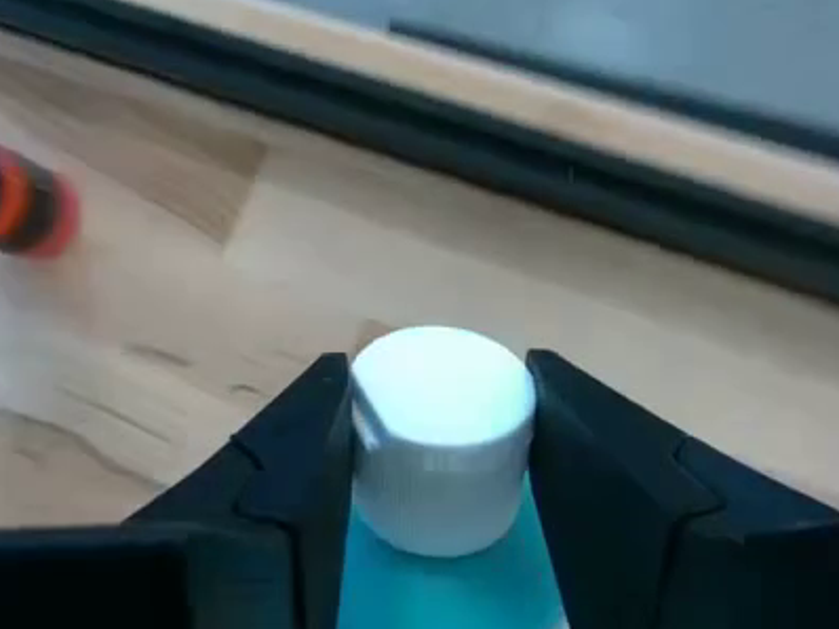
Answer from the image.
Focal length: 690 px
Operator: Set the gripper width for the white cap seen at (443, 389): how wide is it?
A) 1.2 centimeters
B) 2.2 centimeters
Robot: B
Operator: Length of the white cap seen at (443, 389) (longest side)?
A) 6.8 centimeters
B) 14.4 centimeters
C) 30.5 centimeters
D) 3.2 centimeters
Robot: D
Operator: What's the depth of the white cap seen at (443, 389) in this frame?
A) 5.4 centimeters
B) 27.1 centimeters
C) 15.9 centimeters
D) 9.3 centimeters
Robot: D
